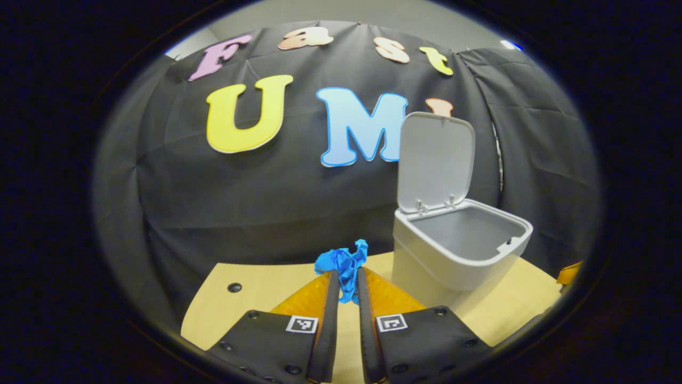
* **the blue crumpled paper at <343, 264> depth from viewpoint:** 138 millimetres
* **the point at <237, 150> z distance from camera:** 476 millimetres
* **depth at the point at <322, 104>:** 507 millimetres
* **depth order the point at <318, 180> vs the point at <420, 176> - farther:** the point at <318, 180>
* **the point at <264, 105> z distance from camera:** 461 millimetres
